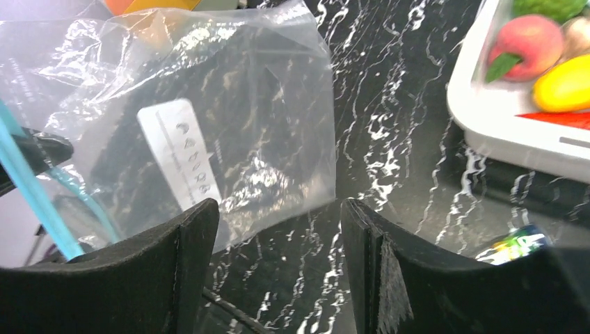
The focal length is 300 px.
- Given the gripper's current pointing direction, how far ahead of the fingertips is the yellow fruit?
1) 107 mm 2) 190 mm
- 2)
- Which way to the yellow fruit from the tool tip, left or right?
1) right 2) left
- 1)
